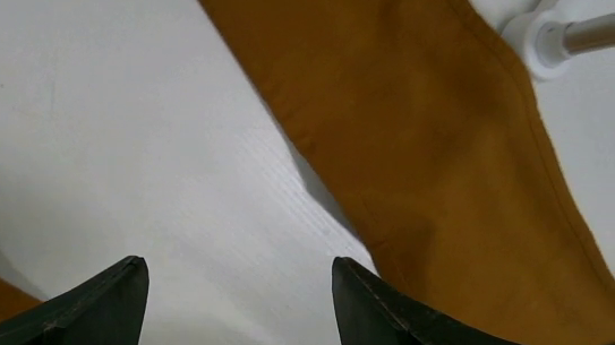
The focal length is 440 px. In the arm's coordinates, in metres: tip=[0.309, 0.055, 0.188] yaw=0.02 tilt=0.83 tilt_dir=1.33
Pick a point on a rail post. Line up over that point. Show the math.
Rail post: pixel (558, 41)
Going straight down, the gripper lands at: (182, 217)
Offset right in the picture ≈ 0.288 m
Offset up in the picture ≈ 0.130 m
Picture right, in the arm's axes = (cos(yaw), sin(yaw)) = (cos(0.02), sin(0.02)) = (1.000, 0.020)
Picture up, in the arm's axes = (-sin(yaw), cos(yaw)) = (-0.020, 1.000)
Move = offset right × picture right + offset up × picture up = 0.288 × (1.000, 0.020) + 0.130 × (-0.020, 1.000) = (0.285, 0.136) m
Goal = tip + move = (0.309, 0.055) + (0.285, 0.136) = (0.594, 0.191) m
Distance to move = √(0.285² + 0.136²) = 0.316 m
Lined up to begin with (within 0.02 m)? 0.316 ≥ 0.02, so no
